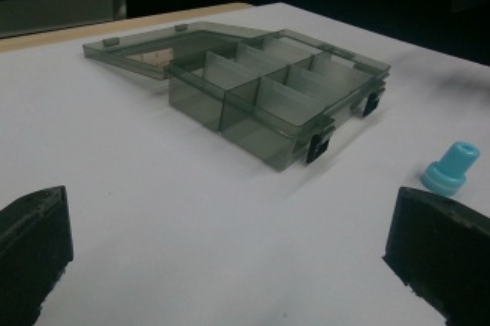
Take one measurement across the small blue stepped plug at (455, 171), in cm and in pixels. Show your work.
True span ≈ 2.5 cm
Opposite edges: (441, 157), (465, 181)
Span in the image = √((465 − 441)² + (181 − 157)²) = 34 px
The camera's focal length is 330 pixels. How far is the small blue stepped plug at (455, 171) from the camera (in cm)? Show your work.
Distance from the camera = focal length × true span ÷ span in the image = 330 × 2.5 ÷ 34 = 24.3 cm
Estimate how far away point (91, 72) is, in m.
0.335
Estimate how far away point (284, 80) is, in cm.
31.2
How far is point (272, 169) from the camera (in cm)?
25.1
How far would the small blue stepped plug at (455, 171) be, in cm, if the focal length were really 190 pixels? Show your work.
Distance from the camera = focal length × true span ÷ span in the image = 190 × 2.5 ÷ 34 = 14.0 cm
